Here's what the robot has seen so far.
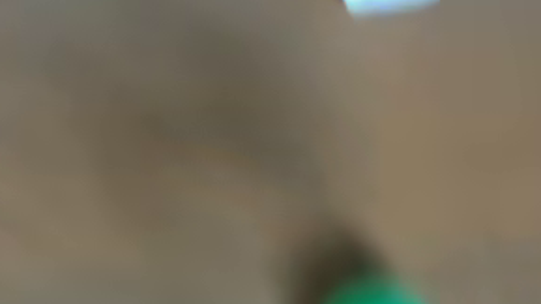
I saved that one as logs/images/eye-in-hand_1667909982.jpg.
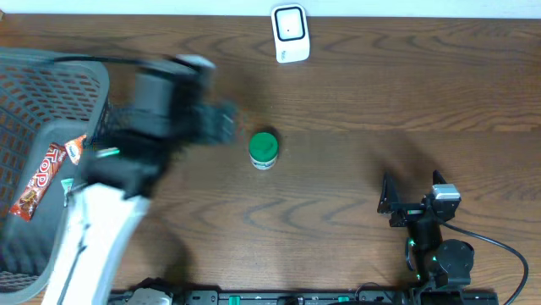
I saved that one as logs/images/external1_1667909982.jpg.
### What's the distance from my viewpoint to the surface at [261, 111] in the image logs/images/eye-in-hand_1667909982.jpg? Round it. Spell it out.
Forty-six centimetres

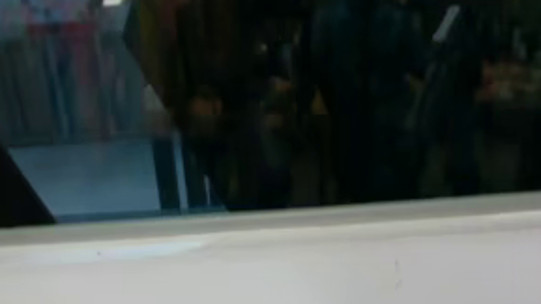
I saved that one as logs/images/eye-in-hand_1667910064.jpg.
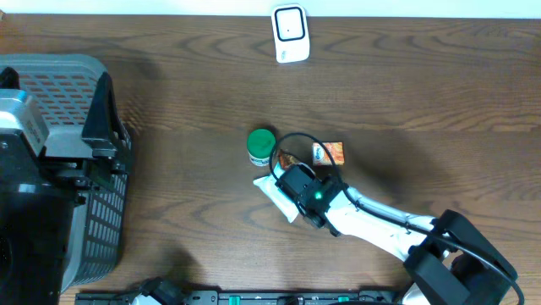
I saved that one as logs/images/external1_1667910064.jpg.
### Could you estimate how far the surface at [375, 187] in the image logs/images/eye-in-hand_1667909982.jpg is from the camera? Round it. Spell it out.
Forty-five centimetres

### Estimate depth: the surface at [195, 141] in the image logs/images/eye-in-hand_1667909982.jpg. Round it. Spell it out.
Forty-four centimetres

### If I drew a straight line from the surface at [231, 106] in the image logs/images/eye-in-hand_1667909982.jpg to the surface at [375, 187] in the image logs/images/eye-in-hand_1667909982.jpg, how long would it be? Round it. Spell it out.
Twelve centimetres

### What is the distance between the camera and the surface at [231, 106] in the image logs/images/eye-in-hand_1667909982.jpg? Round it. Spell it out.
Forty-five centimetres

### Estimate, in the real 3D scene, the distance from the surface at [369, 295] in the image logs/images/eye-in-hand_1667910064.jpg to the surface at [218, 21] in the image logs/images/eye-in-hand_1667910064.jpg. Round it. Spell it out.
Thirty-six centimetres

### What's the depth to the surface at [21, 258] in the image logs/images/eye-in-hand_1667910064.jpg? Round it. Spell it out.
Seventy centimetres

